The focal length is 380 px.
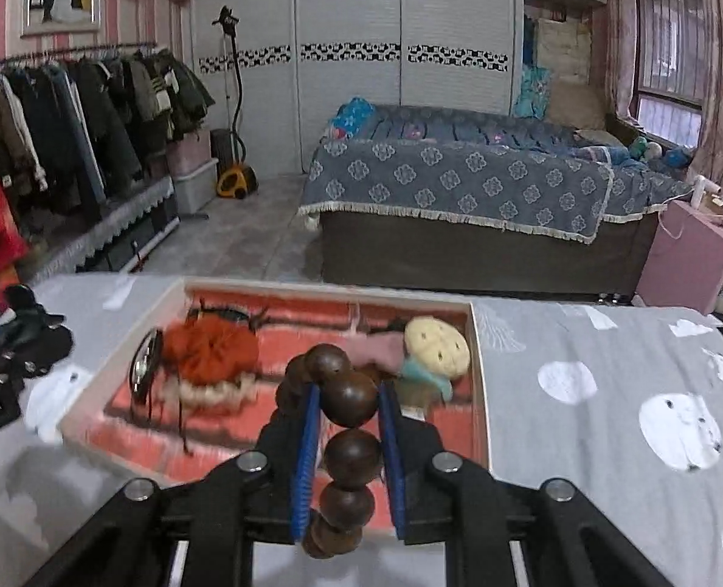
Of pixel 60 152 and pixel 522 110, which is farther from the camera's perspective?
pixel 522 110

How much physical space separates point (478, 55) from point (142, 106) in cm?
273.7

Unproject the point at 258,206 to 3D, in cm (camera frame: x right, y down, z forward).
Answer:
(-80.2, -68.6, 281.2)

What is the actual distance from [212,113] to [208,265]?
1.981 metres

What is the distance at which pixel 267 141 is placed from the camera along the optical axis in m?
3.261

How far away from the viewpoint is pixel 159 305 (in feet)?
1.221

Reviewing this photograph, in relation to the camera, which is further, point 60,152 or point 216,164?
point 216,164

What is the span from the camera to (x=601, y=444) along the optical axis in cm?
24.6

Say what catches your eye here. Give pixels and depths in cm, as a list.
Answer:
- orange scrunchie (210, 347): 29.9 cm
- cream plush clip (436, 347): 29.7 cm

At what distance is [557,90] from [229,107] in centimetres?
309.4

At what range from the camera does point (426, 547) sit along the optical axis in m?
0.198

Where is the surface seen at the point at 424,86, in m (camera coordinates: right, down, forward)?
(0.577, -1.837, 2.945)

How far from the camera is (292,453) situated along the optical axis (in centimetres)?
8.1

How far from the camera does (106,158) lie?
57.00 inches

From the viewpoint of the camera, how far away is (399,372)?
0.988 feet

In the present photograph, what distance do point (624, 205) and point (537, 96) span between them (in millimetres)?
2072

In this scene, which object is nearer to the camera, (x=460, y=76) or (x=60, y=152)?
(x=60, y=152)

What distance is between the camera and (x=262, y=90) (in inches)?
118.28
